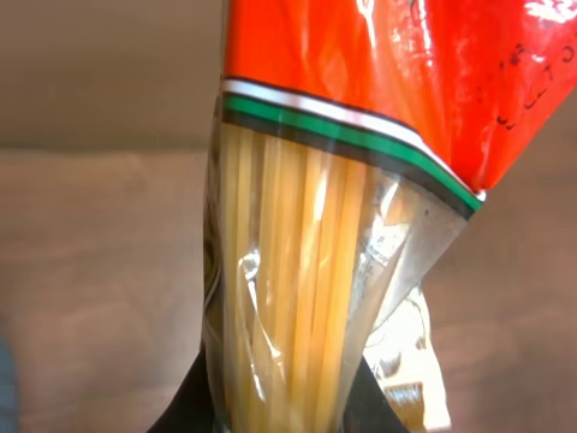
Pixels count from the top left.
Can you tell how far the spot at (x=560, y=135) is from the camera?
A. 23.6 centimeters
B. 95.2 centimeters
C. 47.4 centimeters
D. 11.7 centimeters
B
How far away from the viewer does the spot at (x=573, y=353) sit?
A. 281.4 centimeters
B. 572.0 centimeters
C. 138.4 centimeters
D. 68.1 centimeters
D
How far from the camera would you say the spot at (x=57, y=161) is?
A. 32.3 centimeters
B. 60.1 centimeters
B
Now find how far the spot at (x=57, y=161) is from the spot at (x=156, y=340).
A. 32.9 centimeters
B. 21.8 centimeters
A
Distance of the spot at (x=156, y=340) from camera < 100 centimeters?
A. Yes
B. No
A
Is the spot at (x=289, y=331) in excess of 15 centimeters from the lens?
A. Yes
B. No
B
